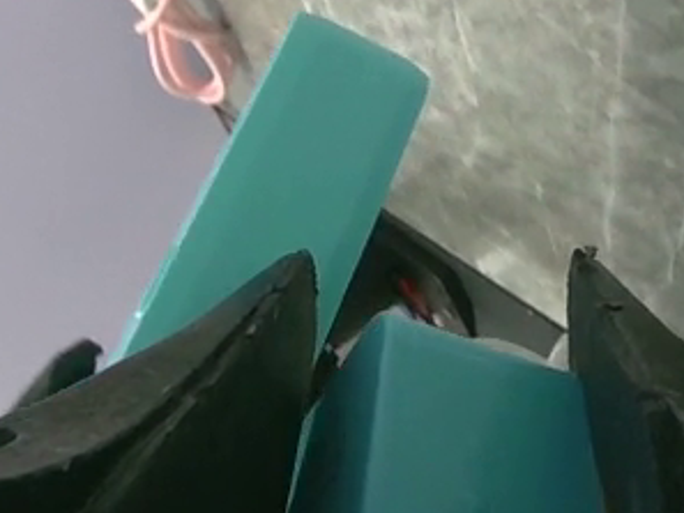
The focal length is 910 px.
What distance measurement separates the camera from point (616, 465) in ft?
0.315

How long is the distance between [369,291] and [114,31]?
1.122ft

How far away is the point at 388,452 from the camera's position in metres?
0.109

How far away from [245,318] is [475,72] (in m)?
0.221

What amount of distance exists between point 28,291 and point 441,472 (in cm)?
76.4

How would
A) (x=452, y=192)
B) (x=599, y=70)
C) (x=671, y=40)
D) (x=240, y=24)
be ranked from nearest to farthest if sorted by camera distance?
(x=671, y=40) < (x=599, y=70) < (x=452, y=192) < (x=240, y=24)

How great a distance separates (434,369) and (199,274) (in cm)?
8.4

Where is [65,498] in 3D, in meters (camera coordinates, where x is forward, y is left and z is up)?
(0.067, 0.019, -0.016)

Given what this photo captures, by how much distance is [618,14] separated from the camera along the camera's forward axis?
0.221 m

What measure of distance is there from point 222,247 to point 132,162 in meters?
0.648

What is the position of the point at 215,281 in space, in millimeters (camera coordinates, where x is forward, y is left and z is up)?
(191, 25, -5)

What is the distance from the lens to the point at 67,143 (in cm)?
78.6

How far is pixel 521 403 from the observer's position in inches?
4.61

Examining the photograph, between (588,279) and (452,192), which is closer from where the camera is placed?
(588,279)

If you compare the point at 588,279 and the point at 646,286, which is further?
the point at 646,286

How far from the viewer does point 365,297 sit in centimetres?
58.9

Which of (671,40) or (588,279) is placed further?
(671,40)

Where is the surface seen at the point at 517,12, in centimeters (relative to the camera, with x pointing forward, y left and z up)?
(26.4, -5.3, 7.4)

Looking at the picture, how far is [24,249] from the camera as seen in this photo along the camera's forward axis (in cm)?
80.6

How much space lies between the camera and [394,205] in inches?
20.91

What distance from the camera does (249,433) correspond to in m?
0.113

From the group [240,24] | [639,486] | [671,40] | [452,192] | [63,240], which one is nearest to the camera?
[639,486]

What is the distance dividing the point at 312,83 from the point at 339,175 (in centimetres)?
2.1
